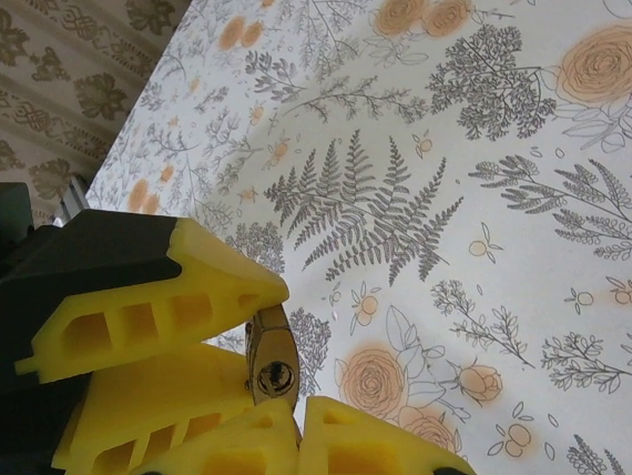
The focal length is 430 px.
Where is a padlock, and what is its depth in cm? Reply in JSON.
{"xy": [272, 361], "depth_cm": 11.2}
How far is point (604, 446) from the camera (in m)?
0.164
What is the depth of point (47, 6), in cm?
54.0
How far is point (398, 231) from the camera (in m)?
0.252
